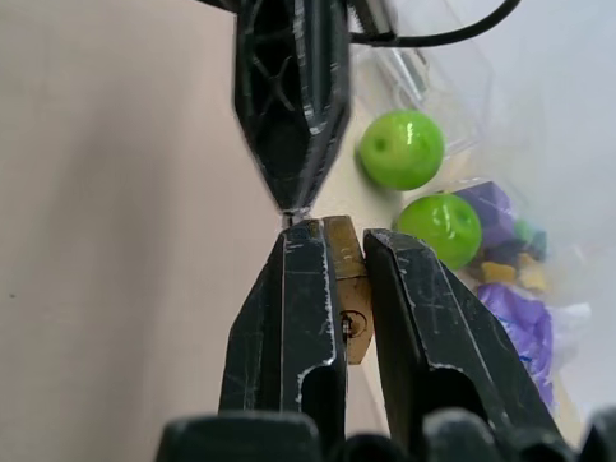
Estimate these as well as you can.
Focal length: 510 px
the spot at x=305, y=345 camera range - 2.5 in
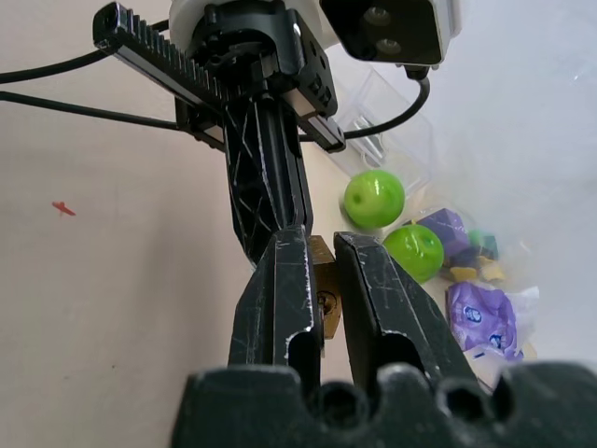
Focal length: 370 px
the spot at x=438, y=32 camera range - 5.8 in
